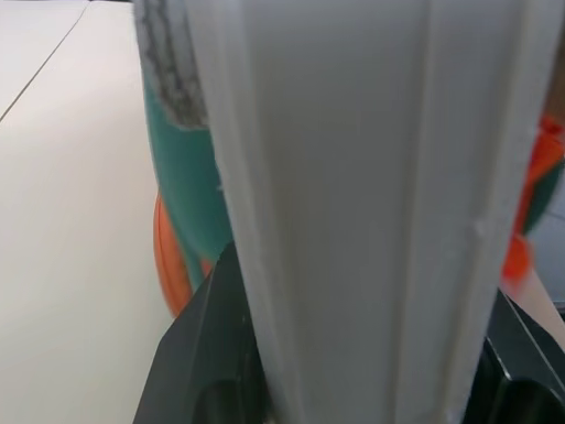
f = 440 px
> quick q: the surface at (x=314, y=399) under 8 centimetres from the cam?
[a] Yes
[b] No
a
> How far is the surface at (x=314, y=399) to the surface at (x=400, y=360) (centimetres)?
1.4 centimetres
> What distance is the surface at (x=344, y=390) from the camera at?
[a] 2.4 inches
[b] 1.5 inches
a
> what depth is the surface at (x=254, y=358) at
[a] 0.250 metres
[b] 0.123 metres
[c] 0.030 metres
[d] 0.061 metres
d
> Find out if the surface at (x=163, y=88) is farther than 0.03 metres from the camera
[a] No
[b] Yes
b
